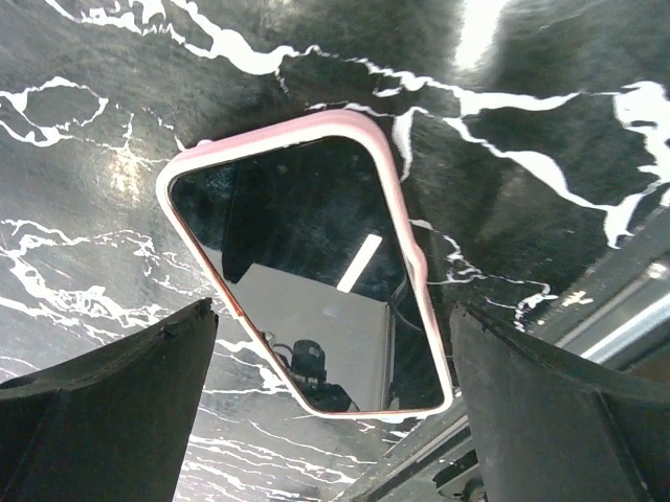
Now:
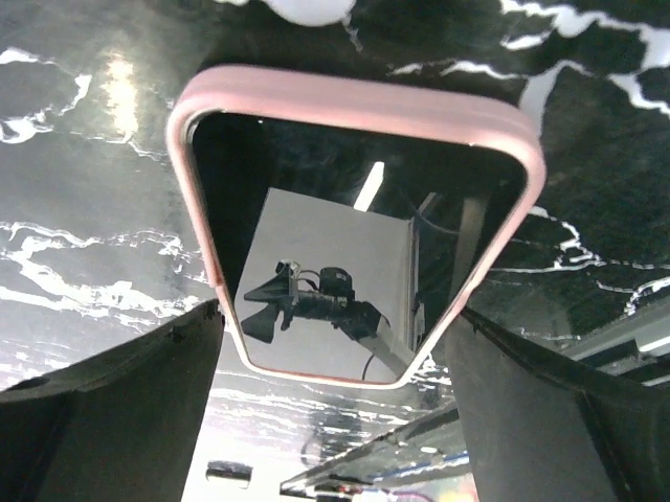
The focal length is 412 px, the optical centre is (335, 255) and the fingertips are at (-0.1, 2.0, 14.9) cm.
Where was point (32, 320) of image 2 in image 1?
[5, 328]
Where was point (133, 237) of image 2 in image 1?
[115, 237]
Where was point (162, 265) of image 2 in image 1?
[135, 266]
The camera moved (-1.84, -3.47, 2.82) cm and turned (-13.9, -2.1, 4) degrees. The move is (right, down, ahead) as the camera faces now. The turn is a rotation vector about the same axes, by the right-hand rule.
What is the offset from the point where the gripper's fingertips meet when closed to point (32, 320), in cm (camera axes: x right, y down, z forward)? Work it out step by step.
Match in image 1: (5, 328)
Lens distortion: small
With the camera's turn undone = (5, 328) rotated by (13.9, 2.1, -4) degrees = (37, 248)
Shift in y = 248 − 320 = -72 px
Pixels from centre = 248 − 255 = -7 px
Depth = (focal length × move down − pixels from centre × move ahead) ÷ shift = (412 × (-3.47) − (-7) × 2.82) ÷ (-72) = (-1429.64 − (-19.74)) ÷ (-72) = -1409.9 ÷ (-72) = 19.6 cm
Right of the camera ≈ -14.6 cm
Down from the camera ≈ 3.2 cm
Offset = (right, down, depth) − fingertips = (-14.6, 3.2, 19.6) − (-0.1, 2.0, 14.9) = (-14.5, 1.2, 4.7) cm
Would the fingertips close on that exact spot? no
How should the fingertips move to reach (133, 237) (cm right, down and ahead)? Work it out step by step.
Match in image 1: (115, 237)
Lens distortion: small
With the camera's turn undone = (115, 237) rotated by (13.9, 2.1, -4) degrees = (122, 151)
Shift in y = 151 − 237 = -86 px
Pixels from centre = 151 − 255 = -104 px
Depth = (focal length × move down − pixels from centre × move ahead) ÷ shift = (412 × (-3.47) − (-104) × 2.82) ÷ (-86) = (-1429.64 − (-293.28)) ÷ (-86) = -1136.36 ÷ (-86) = 13.2 cm
Right of the camera = (x − centre x) × depth ÷ focal length = (133 − 335) × 13.2 ÷ 412 = -6.5 cm
Down from the camera = (y − centre y) × depth ÷ focal length = (237 − 255) × 13.2 ÷ 412 = -0.6 cm
Offset = (right, down, depth) − fingertips = (-6.5, -0.6, 13.2) − (-0.1, 2.0, 14.9) = (-6.4, -2.6, -1.7) cm
Would the fingertips close on that exact spot? no
